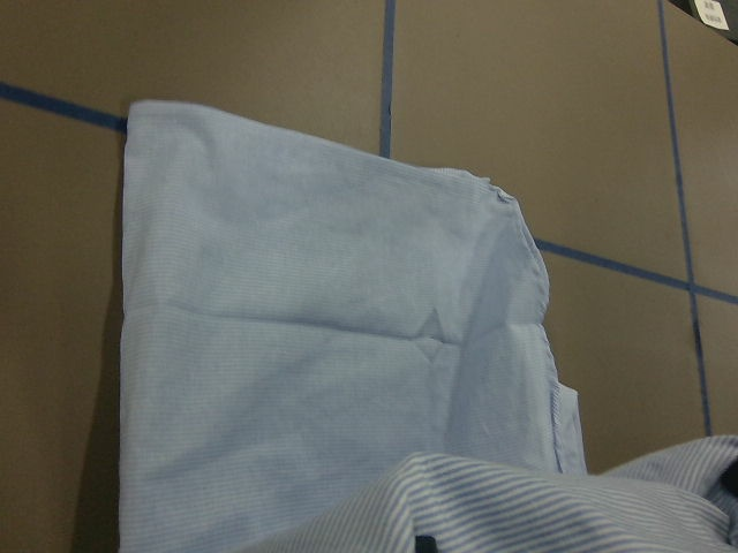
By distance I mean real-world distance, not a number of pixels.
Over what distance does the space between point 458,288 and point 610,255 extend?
21.3 centimetres

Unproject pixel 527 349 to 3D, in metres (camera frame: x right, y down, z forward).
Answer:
(0.134, 0.059, 0.455)

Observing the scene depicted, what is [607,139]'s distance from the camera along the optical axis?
1.914 feet

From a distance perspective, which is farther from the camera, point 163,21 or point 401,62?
point 401,62

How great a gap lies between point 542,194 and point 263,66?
0.281 metres

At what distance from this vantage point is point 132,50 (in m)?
0.356

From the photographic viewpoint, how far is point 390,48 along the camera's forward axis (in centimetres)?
46.4

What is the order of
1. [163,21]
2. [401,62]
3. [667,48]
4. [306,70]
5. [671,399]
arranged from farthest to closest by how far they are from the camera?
[667,48]
[671,399]
[401,62]
[306,70]
[163,21]

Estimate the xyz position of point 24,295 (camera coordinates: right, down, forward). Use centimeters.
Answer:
(-19.1, 0.9, 29.6)

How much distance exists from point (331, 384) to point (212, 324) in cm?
9.0

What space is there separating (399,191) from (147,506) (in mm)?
276

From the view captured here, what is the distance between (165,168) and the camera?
34.3 centimetres

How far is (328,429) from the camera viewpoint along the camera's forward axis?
360 mm

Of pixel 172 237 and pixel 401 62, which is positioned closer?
pixel 172 237

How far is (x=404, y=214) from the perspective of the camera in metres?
0.421

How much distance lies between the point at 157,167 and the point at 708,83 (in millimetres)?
731

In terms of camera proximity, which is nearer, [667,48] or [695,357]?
[695,357]

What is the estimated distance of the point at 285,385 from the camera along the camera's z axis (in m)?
0.353

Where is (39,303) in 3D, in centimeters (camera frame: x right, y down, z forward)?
(-18.4, 1.3, 29.9)

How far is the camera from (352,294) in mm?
389

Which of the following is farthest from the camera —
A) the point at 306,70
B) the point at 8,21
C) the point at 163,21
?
the point at 306,70

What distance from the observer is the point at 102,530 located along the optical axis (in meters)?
0.289

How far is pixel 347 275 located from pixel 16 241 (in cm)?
20.4
